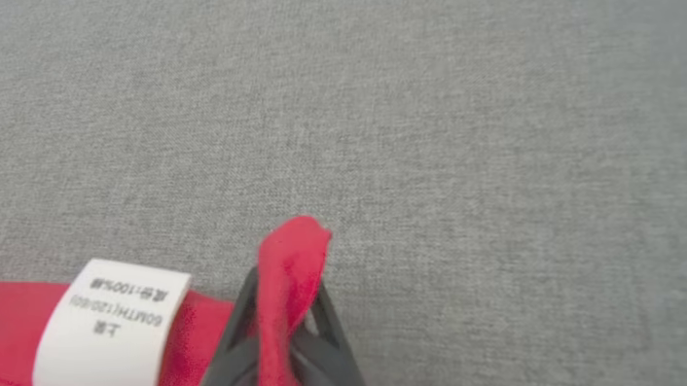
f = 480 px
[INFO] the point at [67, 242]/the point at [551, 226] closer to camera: the point at [551, 226]
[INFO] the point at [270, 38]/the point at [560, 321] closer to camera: the point at [560, 321]
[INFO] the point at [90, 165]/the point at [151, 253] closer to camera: the point at [151, 253]
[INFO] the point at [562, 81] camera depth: 149 millimeters
